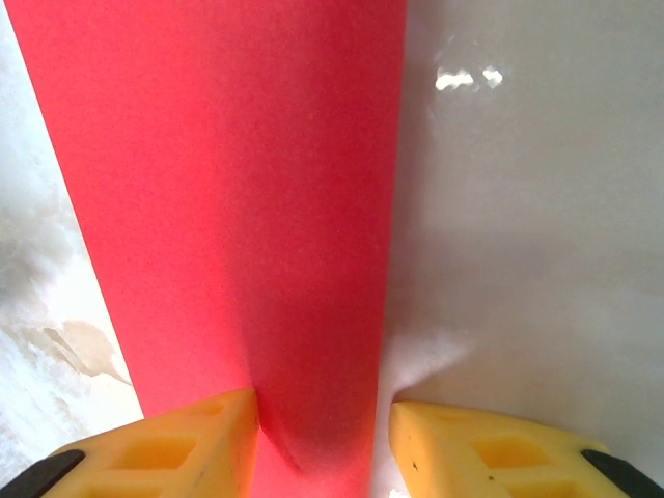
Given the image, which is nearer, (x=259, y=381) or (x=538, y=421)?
(x=538, y=421)

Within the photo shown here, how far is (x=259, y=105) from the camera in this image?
0.201 ft

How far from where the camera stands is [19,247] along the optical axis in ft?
0.404

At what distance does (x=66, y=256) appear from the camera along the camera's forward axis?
113 millimetres

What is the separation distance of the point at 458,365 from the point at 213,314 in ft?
0.167

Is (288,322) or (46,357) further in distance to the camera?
(46,357)

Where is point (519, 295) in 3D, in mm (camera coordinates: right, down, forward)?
(28, 6, 61)

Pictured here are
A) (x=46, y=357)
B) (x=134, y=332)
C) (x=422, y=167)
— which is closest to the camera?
(x=422, y=167)

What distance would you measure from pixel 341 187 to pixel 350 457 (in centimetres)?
6.5

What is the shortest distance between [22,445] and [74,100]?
250 mm

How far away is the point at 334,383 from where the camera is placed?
0.269 ft

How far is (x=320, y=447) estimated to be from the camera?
9.4 cm

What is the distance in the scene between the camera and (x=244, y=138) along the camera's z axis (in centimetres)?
6.5

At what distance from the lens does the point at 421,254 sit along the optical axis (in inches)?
2.54

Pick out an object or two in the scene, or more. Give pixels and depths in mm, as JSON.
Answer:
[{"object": "paper", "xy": [228, 188], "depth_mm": 71}]

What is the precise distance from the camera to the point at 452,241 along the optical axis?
6.1 cm

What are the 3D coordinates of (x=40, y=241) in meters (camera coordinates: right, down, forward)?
(-0.084, -0.004, 0.116)

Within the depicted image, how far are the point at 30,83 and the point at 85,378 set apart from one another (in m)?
0.106
